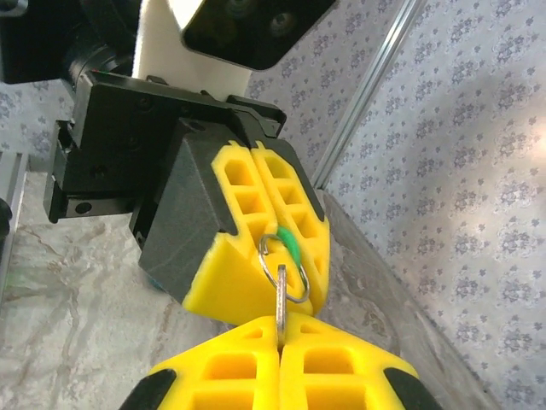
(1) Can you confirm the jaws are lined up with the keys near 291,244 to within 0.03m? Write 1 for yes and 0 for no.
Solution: 1
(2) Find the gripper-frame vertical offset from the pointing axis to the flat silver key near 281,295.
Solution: 0.019m up relative to the gripper axis.
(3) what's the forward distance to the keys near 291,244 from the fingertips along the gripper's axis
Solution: I'd say 0.025m.
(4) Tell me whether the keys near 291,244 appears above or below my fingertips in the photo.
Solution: In the photo, the keys near 291,244 is above the fingertips.
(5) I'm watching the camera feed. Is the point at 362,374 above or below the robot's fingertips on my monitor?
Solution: In the picture, the point at 362,374 is below the robot's fingertips.
